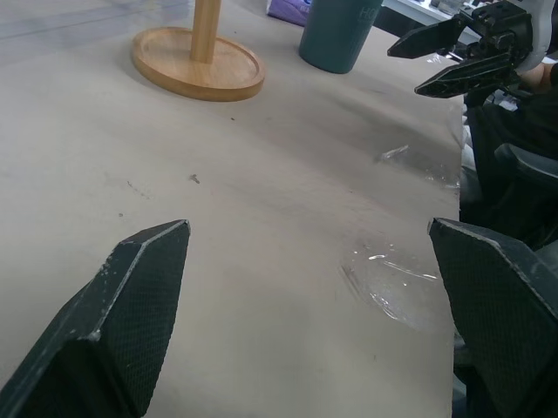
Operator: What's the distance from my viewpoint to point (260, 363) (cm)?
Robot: roughly 13.9 cm
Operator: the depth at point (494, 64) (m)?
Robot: roughly 0.267 m
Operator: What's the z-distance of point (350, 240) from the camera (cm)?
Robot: roughly 21.3 cm
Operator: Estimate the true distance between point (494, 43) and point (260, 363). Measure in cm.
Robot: roughly 29.8 cm
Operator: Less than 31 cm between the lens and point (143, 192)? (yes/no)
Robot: yes
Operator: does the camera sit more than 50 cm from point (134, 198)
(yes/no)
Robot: no
